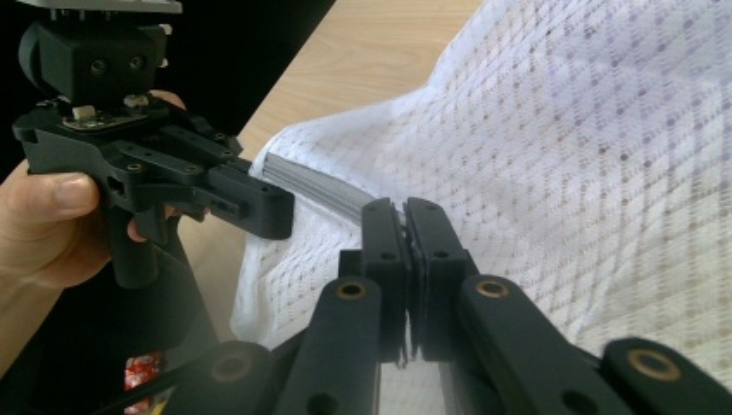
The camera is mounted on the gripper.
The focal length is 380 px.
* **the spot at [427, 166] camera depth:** 0.196 m
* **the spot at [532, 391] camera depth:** 0.045 m
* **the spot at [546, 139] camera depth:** 0.165 m
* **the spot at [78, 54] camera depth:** 0.170 m
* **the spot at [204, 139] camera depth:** 0.197 m
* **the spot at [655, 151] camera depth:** 0.135 m
